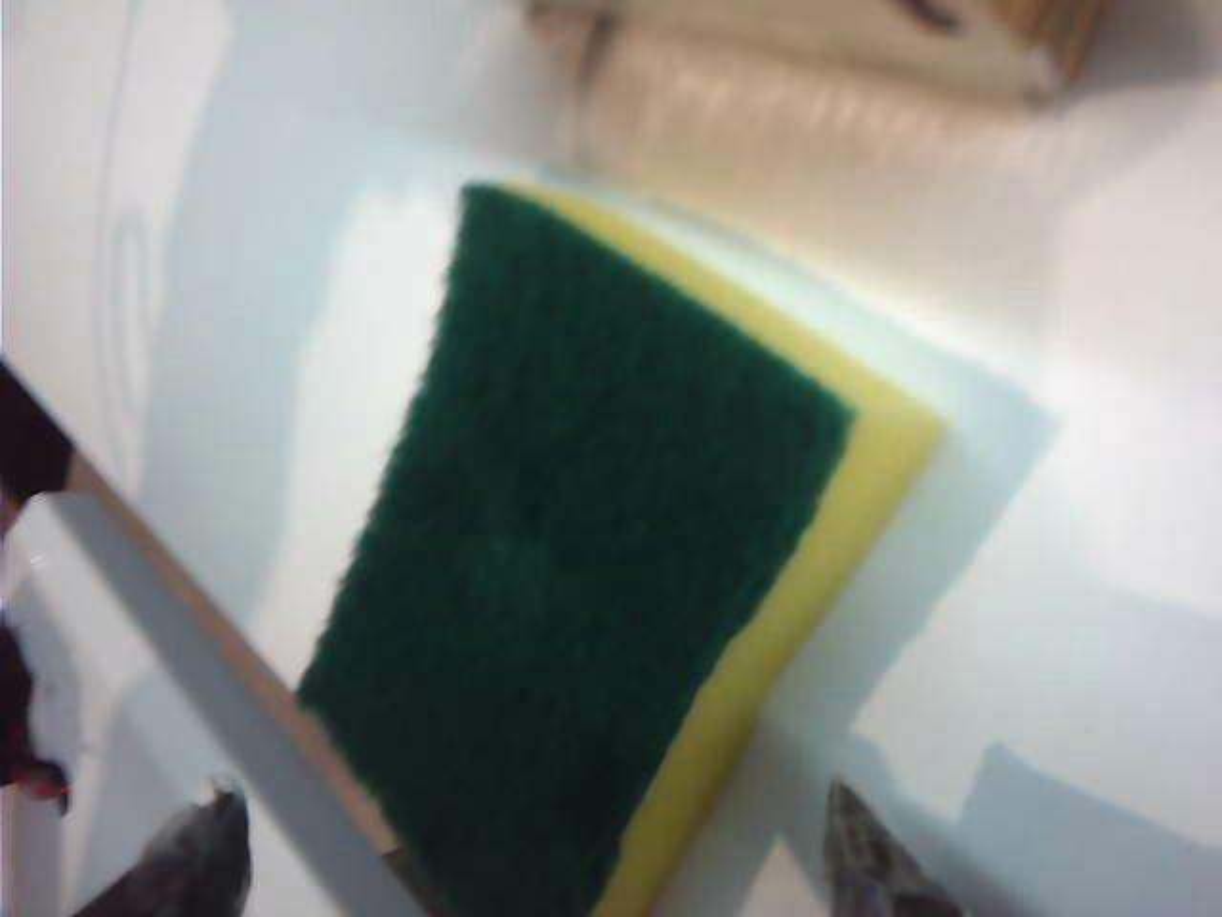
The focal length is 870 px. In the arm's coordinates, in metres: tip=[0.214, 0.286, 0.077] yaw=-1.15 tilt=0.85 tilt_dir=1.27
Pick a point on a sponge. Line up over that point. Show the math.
Sponge: at (541, 765)
Going straight down, the gripper lands at: (671, 739)
Offset right in the picture ≈ -0.023 m
Offset up in the picture ≈ -0.009 m
Picture right, in the arm's axes = (cos(yaw), sin(yaw)) = (cos(-1.15), sin(-1.15)) = (0.408, -0.913)
Picture up, in the arm's axes = (-sin(yaw), cos(yaw)) = (0.913, 0.408)
Move = offset right × picture right + offset up × picture up = -0.023 × (0.408, -0.913) + (-0.009) × (0.913, 0.408) = (-0.018, 0.017) m
Goal = tip + move = (0.214, 0.286) + (-0.018, 0.017) = (0.196, 0.303) m
Distance to move = √((-0.018)² + 0.017²) = 0.025 m
Lined up before the move (within 0.02 m)? 0.025 ≥ 0.02, so no
